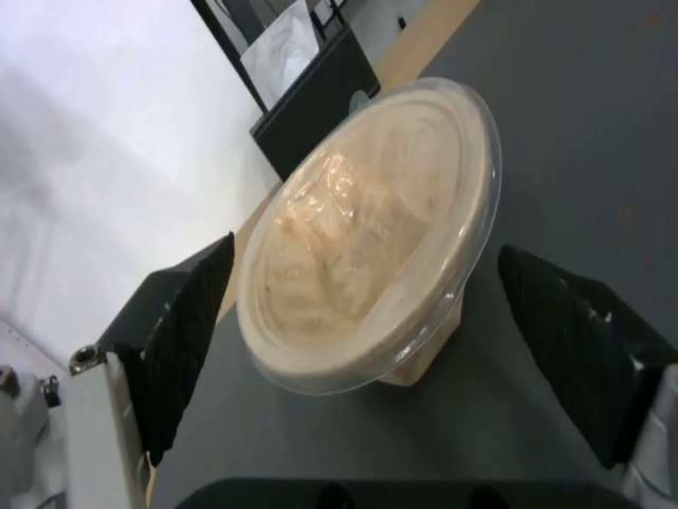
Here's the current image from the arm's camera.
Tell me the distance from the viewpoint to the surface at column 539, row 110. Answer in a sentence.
The surface at column 539, row 110 appears at a camera distance of 9.4 in.
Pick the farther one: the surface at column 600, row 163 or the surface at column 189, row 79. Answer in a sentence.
In terms of distance to the camera, between the surface at column 600, row 163 and the surface at column 189, row 79 the larger belongs to the surface at column 189, row 79.
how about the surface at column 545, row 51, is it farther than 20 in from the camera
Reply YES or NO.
NO
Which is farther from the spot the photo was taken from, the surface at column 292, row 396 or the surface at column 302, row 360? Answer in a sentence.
Depth comparison of the surface at column 292, row 396 and the surface at column 302, row 360: the farther is the surface at column 292, row 396.
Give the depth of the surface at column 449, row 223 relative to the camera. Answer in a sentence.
From where the picture was taken, the surface at column 449, row 223 is about 4.7 in away.
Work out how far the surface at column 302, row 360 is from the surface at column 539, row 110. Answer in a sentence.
A straight line from the surface at column 302, row 360 to the surface at column 539, row 110 would be 8.5 in long.
